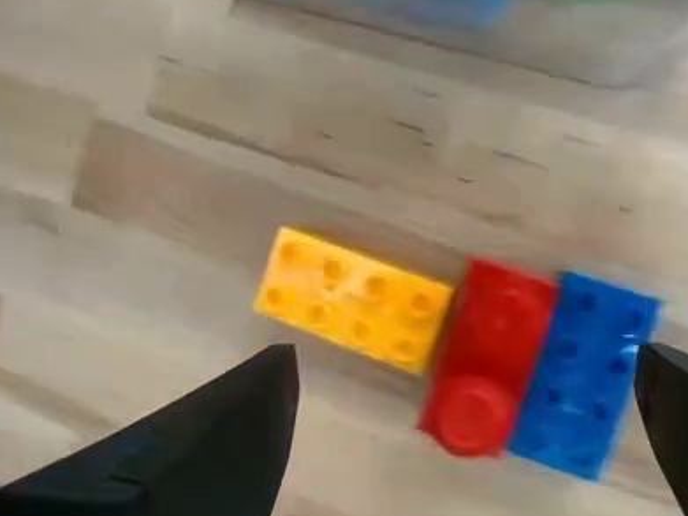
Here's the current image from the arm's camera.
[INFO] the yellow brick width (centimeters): 3
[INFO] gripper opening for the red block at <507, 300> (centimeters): 3
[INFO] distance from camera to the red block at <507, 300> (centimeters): 19
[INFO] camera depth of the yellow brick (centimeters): 20
